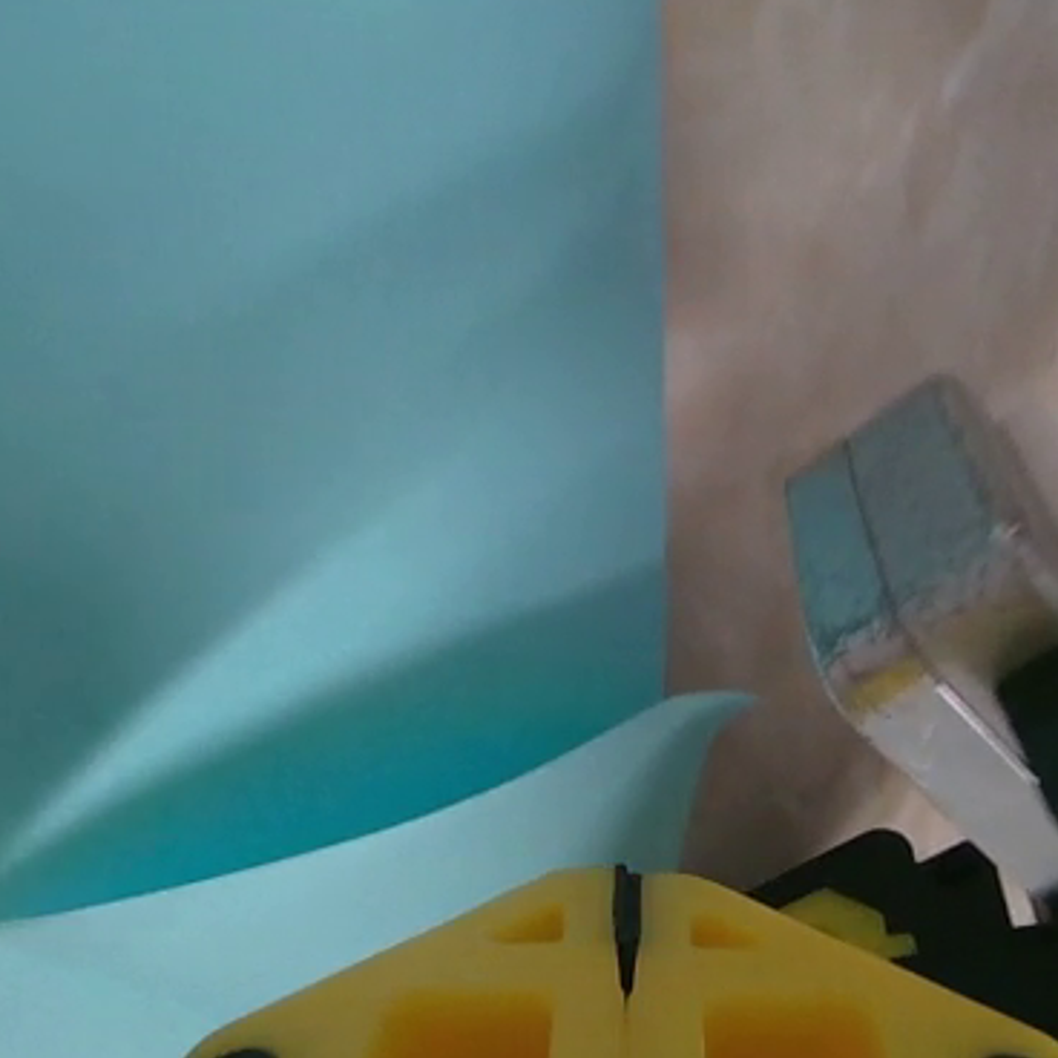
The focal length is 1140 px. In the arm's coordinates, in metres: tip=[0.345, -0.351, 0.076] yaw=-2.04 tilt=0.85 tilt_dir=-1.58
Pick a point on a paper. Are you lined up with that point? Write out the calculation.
Paper: at (199, 168)
Going straight down, the gripper lands at: (300, 777)
Gap right in the picture ≈ -0.012 m
Gap up in the picture ≈ 0.067 m
Picture right, in the arm's axes = (cos(yaw), sin(yaw)) = (cos(-2.04), sin(-2.04)) = (-0.452, -0.892)
Picture up, in the arm's axes = (-sin(yaw), cos(yaw)) = (0.892, -0.452)
Move = gap right * picture right + gap up * picture up = -0.012 * (-0.452, -0.892) + 0.067 * (0.892, -0.452) = (0.065, -0.020) m
Target = tip + move = (0.345, -0.351) + (0.065, -0.020) = (0.410, -0.371) m
Length of the move = sqrt(0.065^2 + (-0.020)^2) = 0.068 m
Lined up (within 0.02 m)? 0.068 >= 0.02, so no
